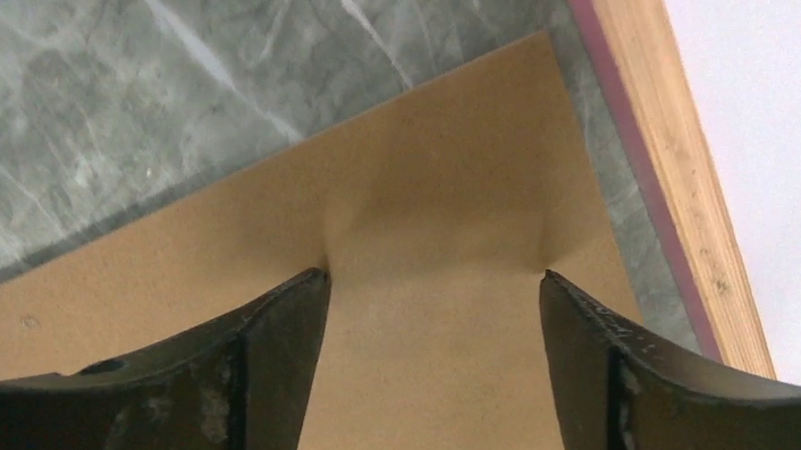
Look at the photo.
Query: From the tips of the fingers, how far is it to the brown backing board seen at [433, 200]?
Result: around 2.4 cm
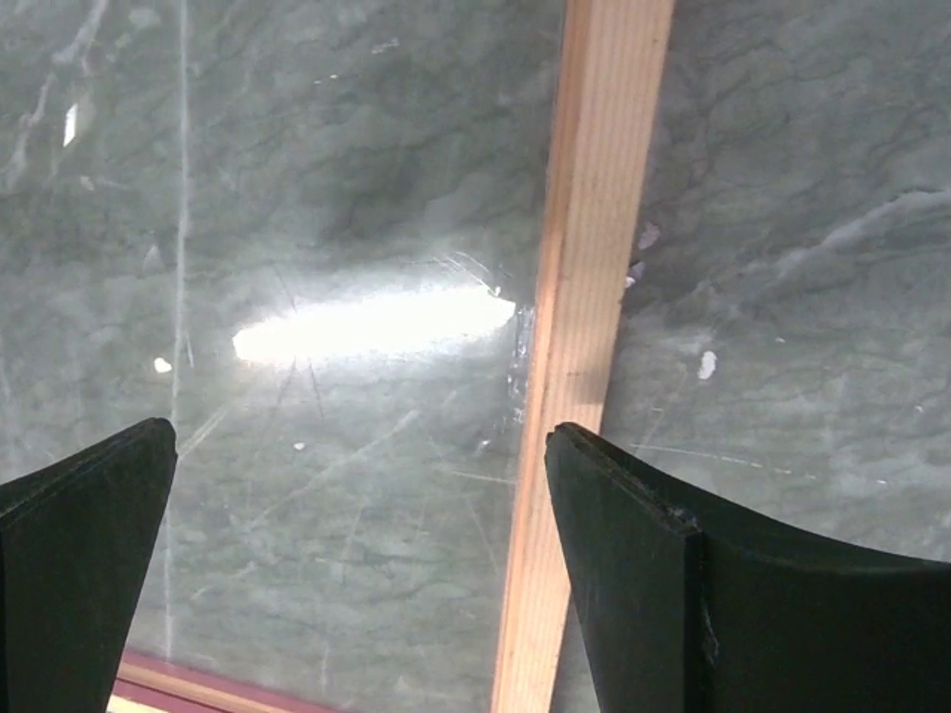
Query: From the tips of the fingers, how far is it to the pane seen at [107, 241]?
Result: around 11.6 cm
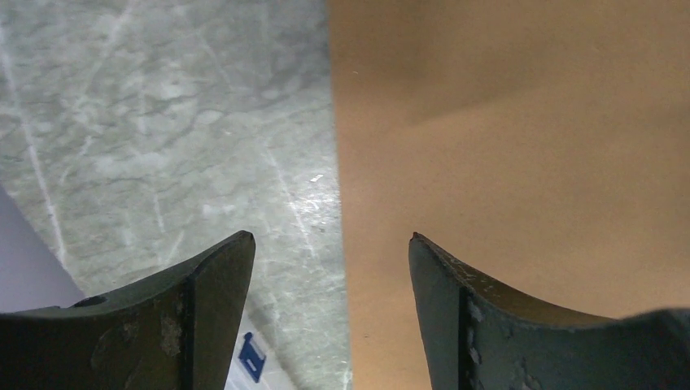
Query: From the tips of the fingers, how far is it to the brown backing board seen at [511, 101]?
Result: around 12.8 cm
